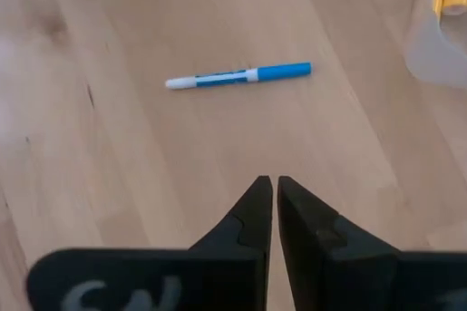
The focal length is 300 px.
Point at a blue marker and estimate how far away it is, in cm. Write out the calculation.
Location: (268, 73)
Endpoints: (166, 83), (311, 69)
Size in the image = √((311 - 166)² + (83 - 69)²) = 146 px
Real size ≈ 13.7 cm
Depth = focal length × real size / size in the image = 300 × 13.7 / 146 = 28.2 cm
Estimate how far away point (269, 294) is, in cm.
26.1
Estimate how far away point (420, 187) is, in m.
0.245
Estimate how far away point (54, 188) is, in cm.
30.7
